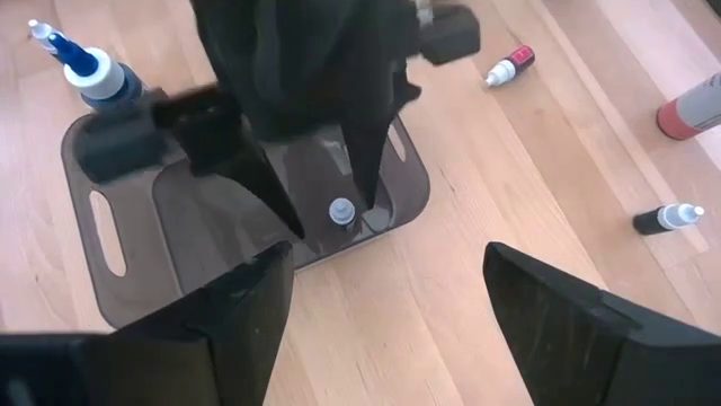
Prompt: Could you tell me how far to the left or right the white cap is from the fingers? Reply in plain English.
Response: Laterally, the white cap lies away from the gripper tips by 2.4 cm left.

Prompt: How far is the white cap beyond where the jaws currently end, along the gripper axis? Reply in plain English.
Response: Projected onto the approach axis, the distance from the fingertips to the white cap comes to 13.9 cm.

